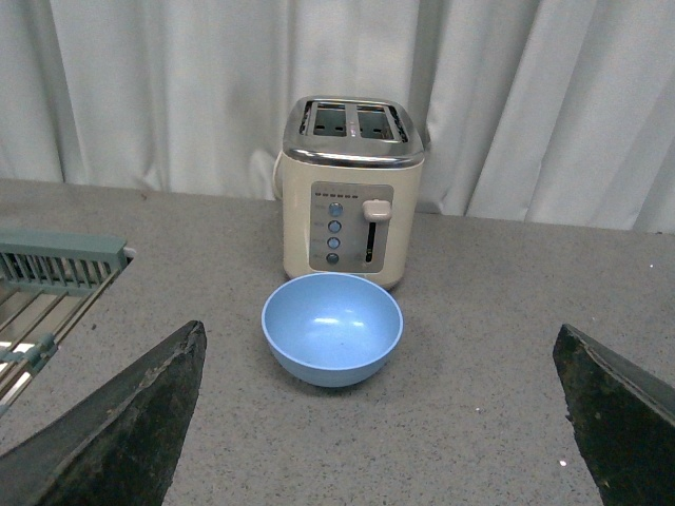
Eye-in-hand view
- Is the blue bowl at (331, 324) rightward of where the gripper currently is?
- no
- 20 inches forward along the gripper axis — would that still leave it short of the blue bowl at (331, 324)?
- no
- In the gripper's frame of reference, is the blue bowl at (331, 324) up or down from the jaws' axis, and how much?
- 9.0 inches down
